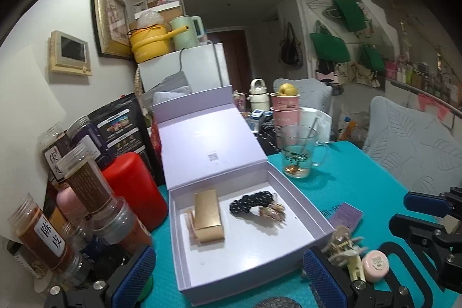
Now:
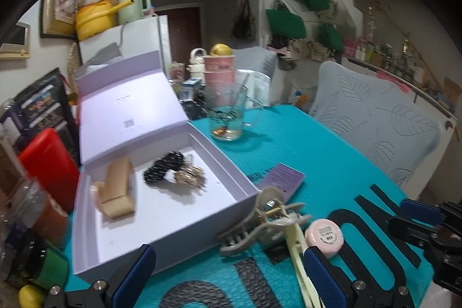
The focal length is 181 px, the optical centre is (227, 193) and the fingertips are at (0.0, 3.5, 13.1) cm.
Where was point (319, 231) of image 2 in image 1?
[372, 260]
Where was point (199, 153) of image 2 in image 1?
[277, 190]
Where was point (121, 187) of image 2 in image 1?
[213, 218]
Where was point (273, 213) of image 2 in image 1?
[343, 246]
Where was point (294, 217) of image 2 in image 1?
[357, 249]
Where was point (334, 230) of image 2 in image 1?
[383, 259]
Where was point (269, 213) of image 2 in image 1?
[340, 246]
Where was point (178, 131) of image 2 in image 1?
[258, 169]
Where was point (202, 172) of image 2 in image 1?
[283, 208]
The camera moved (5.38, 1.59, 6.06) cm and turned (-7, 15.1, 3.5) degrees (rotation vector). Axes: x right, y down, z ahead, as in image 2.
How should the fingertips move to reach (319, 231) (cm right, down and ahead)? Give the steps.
Same point in image 1: (372, 260)
Lens distortion: too large to triangulate
Depth by eye ≈ 19.1 cm
Right of the camera ≈ 10.9 cm
Down from the camera ≈ 4.5 cm
From the fingertips = (right, down, depth) - fingertips = (10.9, 4.5, 19.1) - (0.0, 3.5, 13.1) = (10.9, 1.0, 6.0) cm
Between the fingers? no
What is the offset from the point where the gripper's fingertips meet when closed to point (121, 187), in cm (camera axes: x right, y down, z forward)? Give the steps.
Same point in image 1: (213, 218)
Lens distortion: too large to triangulate
Depth by eye ≈ 22.5 cm
Right of the camera ≈ -15.1 cm
Down from the camera ≈ -0.8 cm
From the fingertips = (right, down, depth) - fingertips = (-15.1, -0.8, 22.5) - (0.0, 3.5, 13.1) = (-15.1, -4.3, 9.4) cm
Between the fingers? no
